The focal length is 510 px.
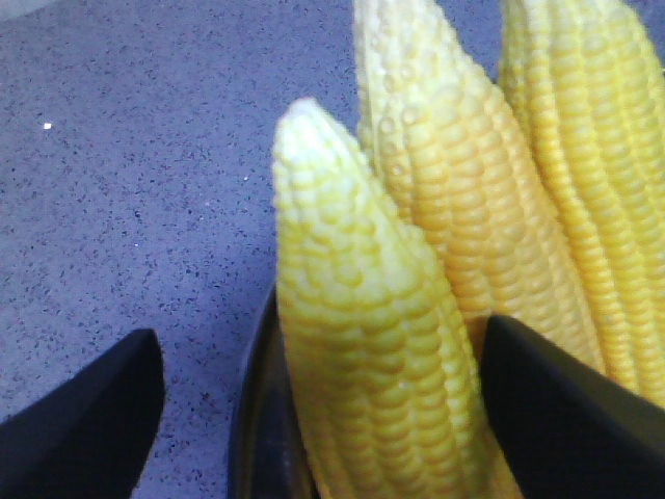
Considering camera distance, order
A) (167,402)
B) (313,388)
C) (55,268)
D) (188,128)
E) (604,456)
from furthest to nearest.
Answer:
(188,128), (55,268), (167,402), (313,388), (604,456)

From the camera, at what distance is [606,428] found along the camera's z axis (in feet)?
0.247

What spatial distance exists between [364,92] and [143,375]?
0.081m

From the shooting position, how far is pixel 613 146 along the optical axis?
13.6 cm

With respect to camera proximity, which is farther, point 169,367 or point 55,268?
point 55,268

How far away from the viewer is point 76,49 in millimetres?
361

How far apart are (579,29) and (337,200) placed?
85 mm

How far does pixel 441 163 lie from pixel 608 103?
50mm

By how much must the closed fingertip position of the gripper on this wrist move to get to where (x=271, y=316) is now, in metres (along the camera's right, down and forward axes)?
(-0.013, -0.007, 0.019)

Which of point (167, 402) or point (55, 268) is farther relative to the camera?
point (55, 268)

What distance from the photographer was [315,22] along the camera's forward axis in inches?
14.79

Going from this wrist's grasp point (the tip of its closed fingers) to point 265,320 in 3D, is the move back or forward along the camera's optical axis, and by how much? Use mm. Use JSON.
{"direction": "forward", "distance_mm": 19}

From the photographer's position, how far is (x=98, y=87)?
346mm

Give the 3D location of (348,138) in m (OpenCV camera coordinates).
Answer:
(0.005, -0.017, 0.096)

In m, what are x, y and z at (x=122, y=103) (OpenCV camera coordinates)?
(-0.129, -0.082, 0.341)

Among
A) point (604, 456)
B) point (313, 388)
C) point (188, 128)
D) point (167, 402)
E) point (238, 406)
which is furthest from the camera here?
point (188, 128)

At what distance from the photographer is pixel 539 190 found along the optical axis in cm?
13.1

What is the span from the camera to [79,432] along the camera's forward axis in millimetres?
82

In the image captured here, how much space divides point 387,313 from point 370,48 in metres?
0.063

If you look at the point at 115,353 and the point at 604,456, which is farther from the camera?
the point at 115,353

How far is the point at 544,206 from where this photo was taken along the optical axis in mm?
132

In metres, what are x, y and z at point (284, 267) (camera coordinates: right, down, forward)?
(-0.007, 0.007, 0.100)

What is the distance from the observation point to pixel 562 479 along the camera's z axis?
88 millimetres

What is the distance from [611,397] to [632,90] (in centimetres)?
8.5

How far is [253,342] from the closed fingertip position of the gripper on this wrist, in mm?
24

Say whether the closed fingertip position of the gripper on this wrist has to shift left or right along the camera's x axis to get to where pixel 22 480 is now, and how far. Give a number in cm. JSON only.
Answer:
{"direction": "left", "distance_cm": 3.8}

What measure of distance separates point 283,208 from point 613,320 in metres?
0.112
